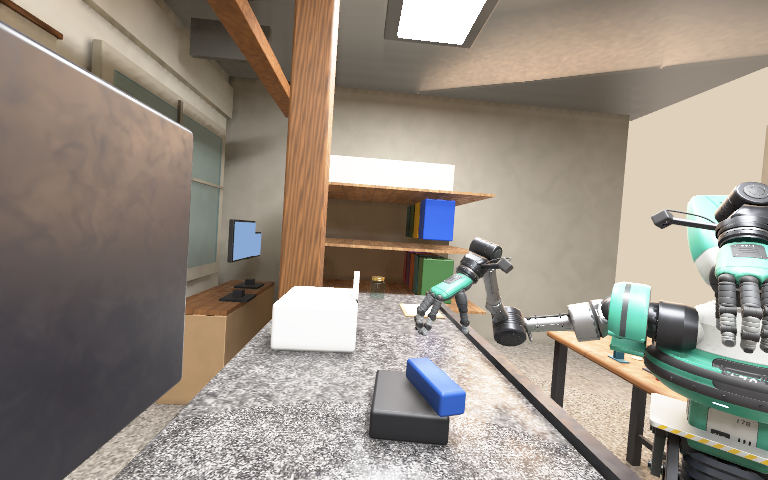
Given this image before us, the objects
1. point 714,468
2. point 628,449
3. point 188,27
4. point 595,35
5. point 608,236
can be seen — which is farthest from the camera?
point 608,236

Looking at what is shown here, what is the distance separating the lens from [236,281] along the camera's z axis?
148.77 inches

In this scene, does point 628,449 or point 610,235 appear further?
point 610,235

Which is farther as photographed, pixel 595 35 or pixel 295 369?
pixel 595 35

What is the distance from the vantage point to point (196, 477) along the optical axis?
524mm

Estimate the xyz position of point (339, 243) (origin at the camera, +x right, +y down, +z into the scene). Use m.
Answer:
(-0.337, 0.026, 2.440)

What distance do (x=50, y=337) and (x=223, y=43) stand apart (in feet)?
11.420

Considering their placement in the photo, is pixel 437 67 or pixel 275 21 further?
pixel 437 67

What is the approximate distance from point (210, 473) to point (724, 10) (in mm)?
4167

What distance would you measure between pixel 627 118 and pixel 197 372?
607.4 centimetres

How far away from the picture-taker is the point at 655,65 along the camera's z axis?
333.8 centimetres

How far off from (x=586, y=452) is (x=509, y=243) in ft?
13.788

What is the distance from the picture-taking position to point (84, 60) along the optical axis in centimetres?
209.2

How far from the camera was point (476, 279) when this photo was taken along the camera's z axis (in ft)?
2.551

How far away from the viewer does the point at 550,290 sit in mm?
4647

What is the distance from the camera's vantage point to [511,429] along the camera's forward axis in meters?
0.713

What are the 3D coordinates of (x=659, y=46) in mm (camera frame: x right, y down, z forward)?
(2580, -1812, 3020)

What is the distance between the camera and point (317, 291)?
128.7 centimetres

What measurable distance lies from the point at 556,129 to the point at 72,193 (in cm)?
530.2

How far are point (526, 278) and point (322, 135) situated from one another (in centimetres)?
379.6

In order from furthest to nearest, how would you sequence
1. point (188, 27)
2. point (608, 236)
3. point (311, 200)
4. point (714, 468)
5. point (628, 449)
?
point (608, 236) → point (188, 27) → point (628, 449) → point (311, 200) → point (714, 468)

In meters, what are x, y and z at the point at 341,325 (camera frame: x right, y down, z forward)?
(-0.141, 0.284, 1.069)

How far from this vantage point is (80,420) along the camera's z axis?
307mm
